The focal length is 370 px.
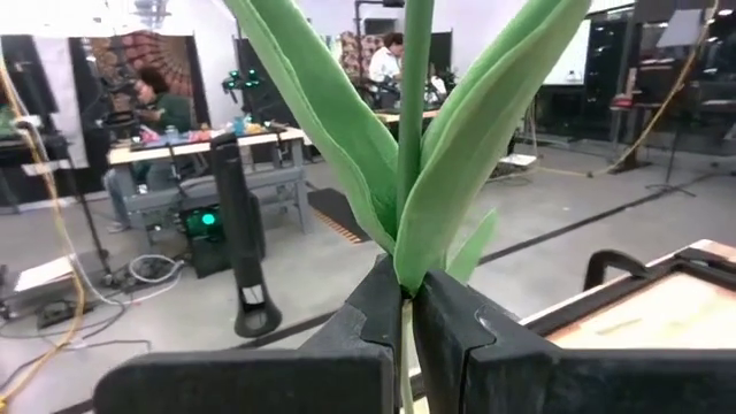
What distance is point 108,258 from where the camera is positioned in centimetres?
279.7

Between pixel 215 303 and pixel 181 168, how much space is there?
3.761 feet

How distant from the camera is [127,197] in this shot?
2510mm

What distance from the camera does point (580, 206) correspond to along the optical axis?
3.353 m

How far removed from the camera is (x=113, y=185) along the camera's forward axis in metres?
2.903

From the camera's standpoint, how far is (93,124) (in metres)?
2.882

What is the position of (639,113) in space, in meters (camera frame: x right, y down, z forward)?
(2.997, -1.089, 4.121)

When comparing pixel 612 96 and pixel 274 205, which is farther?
pixel 612 96

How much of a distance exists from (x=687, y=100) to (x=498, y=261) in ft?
9.459

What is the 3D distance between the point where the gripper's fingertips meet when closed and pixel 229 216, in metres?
1.773

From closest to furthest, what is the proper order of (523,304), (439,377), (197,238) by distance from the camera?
1. (439,377)
2. (523,304)
3. (197,238)

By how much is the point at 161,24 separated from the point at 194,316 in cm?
317.2

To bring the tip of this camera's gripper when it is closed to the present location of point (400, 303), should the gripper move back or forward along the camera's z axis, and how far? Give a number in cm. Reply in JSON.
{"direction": "back", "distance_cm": 3.2}

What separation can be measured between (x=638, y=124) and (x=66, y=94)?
18.256 feet

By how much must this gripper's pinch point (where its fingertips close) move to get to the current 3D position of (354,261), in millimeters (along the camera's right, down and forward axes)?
(-130, 338, 2504)

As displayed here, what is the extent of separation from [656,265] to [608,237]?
94.49 inches

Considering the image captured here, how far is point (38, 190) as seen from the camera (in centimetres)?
395.4

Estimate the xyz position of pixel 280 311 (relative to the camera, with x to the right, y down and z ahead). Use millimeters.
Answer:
(-519, 568, 2102)

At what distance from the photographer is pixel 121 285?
250.4cm

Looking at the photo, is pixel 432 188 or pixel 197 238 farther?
pixel 197 238

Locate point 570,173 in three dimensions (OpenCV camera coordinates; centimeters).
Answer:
(229.4, -43.3, 426.9)

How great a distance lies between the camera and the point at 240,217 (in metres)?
1.759

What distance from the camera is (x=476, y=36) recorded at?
16.402 ft

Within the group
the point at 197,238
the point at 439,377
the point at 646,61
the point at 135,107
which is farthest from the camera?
the point at 646,61

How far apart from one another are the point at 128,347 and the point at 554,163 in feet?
15.326

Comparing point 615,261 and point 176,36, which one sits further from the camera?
point 176,36

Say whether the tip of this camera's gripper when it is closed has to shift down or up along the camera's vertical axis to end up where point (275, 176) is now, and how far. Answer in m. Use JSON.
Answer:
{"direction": "up", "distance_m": 0.281}
